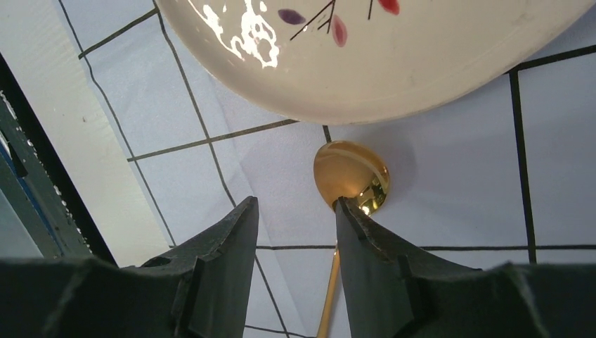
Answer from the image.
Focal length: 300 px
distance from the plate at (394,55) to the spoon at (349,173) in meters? 0.055 m
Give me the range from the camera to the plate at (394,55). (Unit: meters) 0.126 m
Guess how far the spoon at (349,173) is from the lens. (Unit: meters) 0.143 m
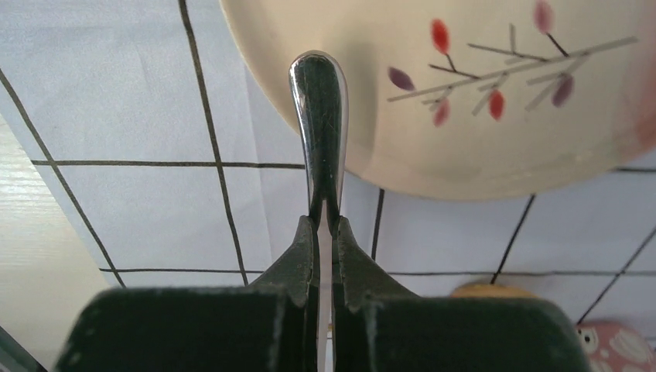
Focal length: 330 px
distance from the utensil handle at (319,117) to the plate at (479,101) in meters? 0.071 m
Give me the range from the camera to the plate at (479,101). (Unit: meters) 0.139 m
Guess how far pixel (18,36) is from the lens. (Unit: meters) 0.129 m
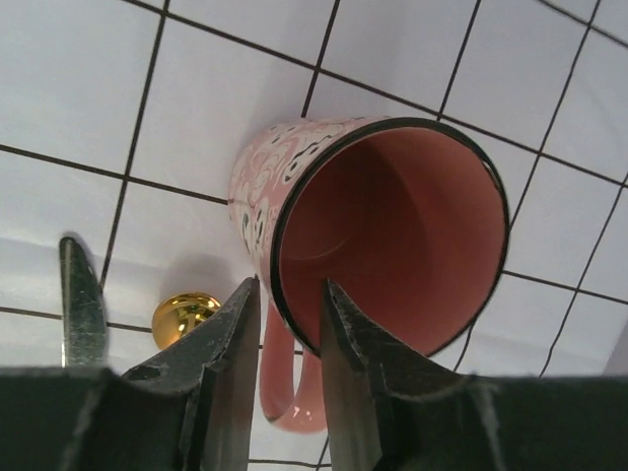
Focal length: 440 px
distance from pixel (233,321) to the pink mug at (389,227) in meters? 0.140 m
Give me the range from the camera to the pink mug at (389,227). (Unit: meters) 0.226 m
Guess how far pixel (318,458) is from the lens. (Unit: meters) 0.304 m
